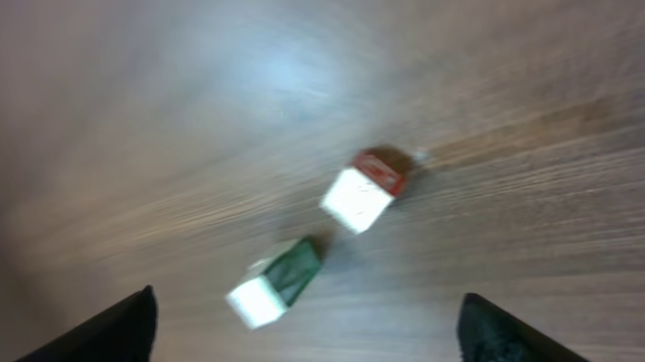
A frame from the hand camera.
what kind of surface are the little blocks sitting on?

a brown wooden surface

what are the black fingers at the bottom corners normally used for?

gripping and picking things up

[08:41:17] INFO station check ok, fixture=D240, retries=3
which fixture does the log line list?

D240

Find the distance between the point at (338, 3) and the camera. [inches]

7.9

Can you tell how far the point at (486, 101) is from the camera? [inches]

7.4

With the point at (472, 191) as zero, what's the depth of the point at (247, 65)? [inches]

1.3

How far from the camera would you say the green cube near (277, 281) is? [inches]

9.3

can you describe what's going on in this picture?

two small blocks, one red and one green, sit near each other on a brown wood-grain surface, each with a bright white-looking face. the tips of two black gripper fingers poke in at the bottom corners. the picture is a bit blurry and light is reflecting off the surface.

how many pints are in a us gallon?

8 pints

